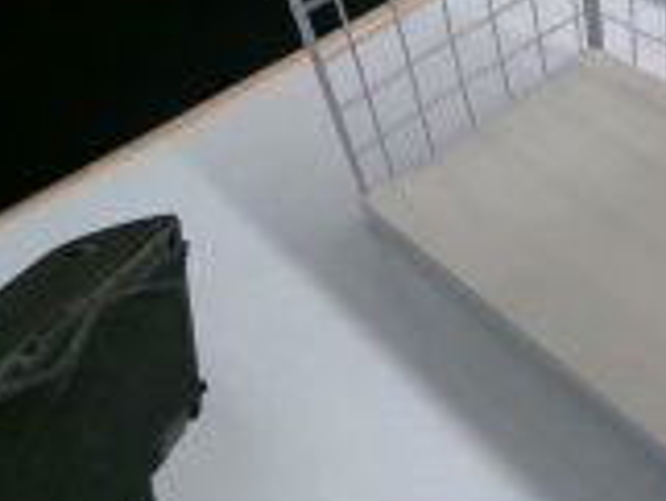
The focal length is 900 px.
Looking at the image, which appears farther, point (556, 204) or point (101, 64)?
point (101, 64)

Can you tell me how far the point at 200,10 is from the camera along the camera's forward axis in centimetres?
125.6

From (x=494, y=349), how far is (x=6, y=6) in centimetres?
100.0

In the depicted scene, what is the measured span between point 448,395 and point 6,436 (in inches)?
11.51

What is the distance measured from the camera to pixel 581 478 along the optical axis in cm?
30.9

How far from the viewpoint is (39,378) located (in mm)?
74

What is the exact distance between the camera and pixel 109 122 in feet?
4.232

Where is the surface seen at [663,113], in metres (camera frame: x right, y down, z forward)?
(0.155, -0.064, 0.401)

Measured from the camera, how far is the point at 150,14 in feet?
4.068

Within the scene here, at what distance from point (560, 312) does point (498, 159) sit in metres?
0.100

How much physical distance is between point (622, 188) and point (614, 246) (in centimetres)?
3.4

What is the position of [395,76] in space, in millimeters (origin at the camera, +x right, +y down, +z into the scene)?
(36, -99, 511)

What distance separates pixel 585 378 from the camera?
0.318 m

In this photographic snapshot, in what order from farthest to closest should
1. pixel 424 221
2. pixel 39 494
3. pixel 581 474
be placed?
pixel 424 221
pixel 581 474
pixel 39 494

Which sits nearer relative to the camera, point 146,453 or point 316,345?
point 146,453

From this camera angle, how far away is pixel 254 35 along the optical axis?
1.283 metres

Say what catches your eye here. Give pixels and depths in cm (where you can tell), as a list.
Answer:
- white wire rack [440,14]
- pale table [337,490]: 34.0 cm

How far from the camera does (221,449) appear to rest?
37.0cm
